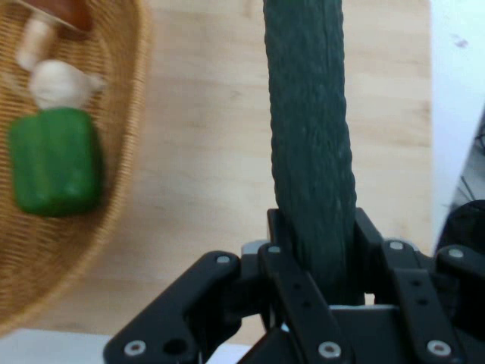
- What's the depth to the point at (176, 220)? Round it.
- 0.41 m
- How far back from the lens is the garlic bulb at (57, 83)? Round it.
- 0.38 m
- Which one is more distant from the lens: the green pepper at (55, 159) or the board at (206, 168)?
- the board
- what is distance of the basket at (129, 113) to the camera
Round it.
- 0.35 m
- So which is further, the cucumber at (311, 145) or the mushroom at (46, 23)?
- the mushroom
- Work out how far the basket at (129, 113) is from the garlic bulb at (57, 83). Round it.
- 0.08 m
